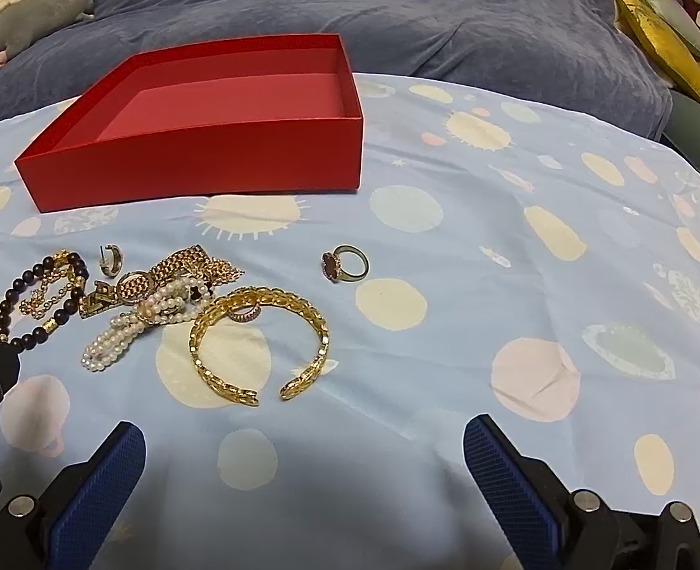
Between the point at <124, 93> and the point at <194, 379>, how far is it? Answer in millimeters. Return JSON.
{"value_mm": 361}

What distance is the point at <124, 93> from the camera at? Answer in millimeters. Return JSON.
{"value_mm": 339}

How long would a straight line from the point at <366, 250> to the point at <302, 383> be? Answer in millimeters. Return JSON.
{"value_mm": 87}

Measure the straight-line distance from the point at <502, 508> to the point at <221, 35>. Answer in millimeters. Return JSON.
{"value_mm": 912}

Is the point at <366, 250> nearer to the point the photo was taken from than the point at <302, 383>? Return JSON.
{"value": false}

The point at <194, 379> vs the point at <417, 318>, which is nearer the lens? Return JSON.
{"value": "point at <194, 379>"}

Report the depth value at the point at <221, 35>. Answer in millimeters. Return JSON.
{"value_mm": 696}

